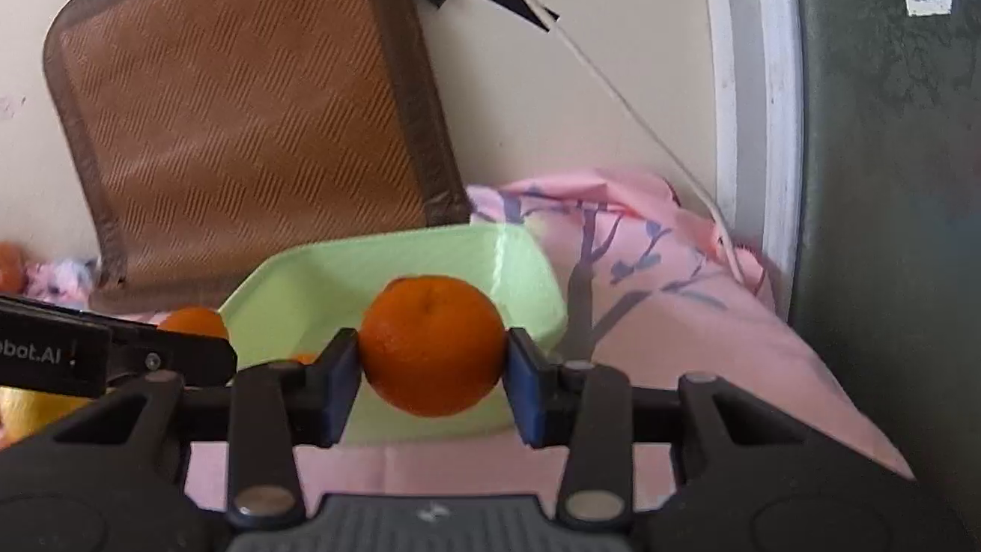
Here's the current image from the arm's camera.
Scanning the image from right to left, is the orange @ (431, 335) passed before the large yellow fruit @ (23, 413)?
yes
Which vertical edge of the picture, right or left, is furthest from the pale green plastic tray @ (311, 290)?
right
In photo terms, if a rope tied to the large yellow fruit @ (23, 413) is pulled rightwards, does the large yellow fruit @ (23, 413) move away from the centre or toward the centre?
toward the centre
